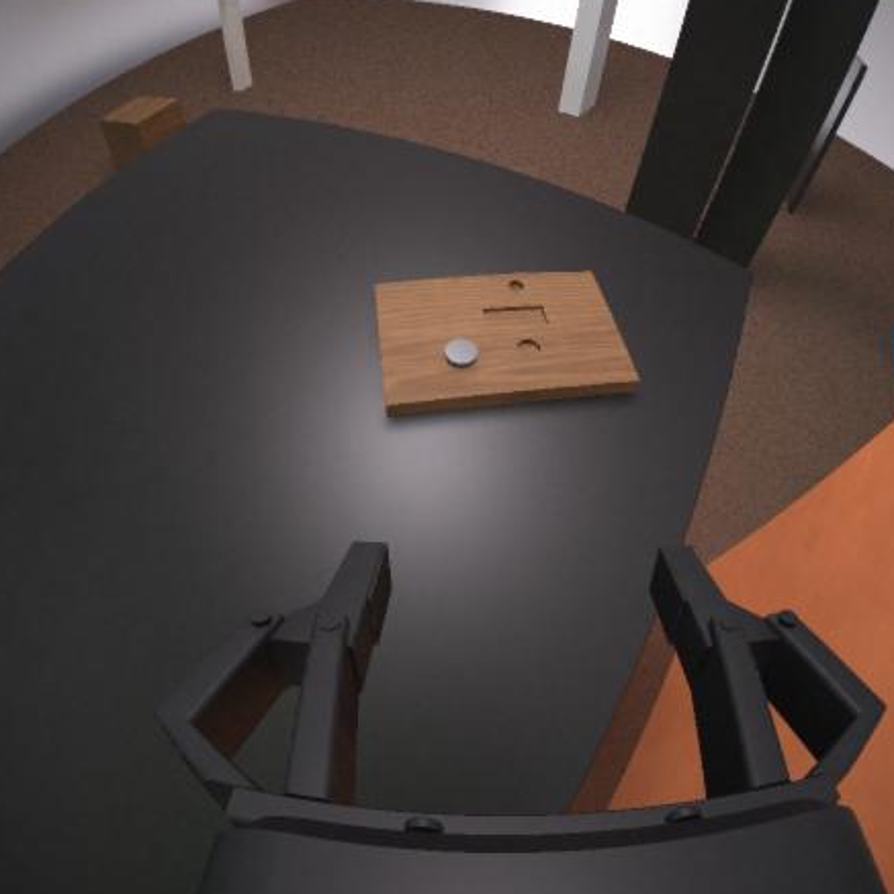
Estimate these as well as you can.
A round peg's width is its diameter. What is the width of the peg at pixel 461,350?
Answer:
0.026 m
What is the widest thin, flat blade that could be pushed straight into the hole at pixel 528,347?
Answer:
0.019 m
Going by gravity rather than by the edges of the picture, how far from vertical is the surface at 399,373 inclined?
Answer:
90°
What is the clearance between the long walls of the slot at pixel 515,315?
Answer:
0.022 m
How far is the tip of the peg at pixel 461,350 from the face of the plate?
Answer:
0.007 m
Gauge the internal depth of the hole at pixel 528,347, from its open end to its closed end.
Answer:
0.005 m
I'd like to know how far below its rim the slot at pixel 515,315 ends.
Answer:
0.005 m
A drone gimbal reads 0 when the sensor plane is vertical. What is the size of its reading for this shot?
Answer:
60°
